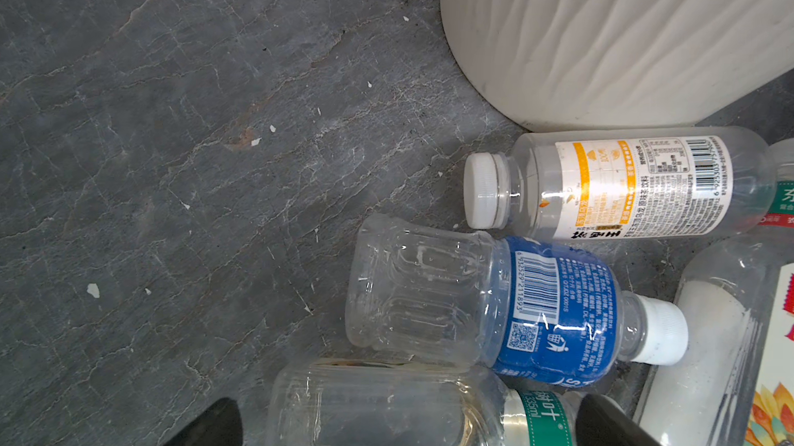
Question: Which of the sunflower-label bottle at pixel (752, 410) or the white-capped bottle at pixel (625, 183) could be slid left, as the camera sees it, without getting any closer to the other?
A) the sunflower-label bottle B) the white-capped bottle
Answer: B

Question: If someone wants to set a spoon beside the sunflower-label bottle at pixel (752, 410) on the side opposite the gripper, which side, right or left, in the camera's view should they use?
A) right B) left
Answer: A

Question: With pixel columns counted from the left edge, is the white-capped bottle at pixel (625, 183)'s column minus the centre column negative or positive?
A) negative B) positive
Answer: B

